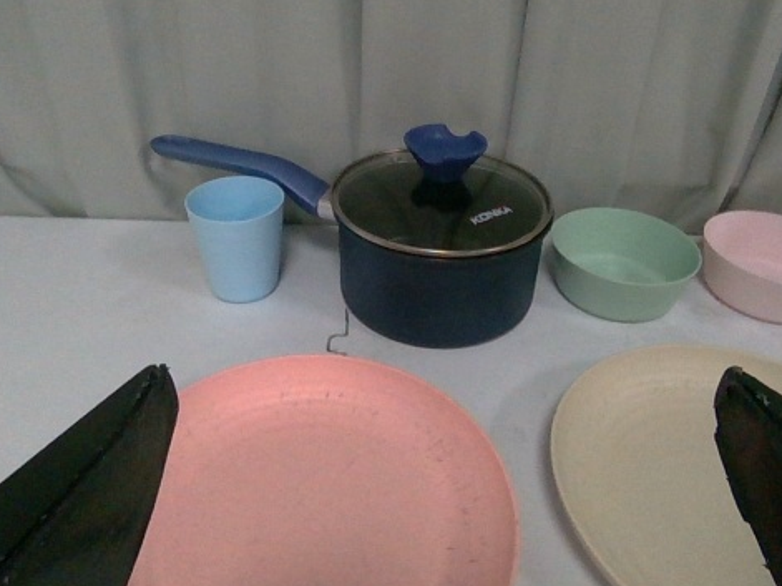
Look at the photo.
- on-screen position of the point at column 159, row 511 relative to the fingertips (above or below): Below
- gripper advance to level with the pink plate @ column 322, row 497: 17.7cm
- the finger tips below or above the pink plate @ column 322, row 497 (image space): Above
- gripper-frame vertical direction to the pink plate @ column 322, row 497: Down
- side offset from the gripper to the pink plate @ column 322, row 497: Left by 3.7cm
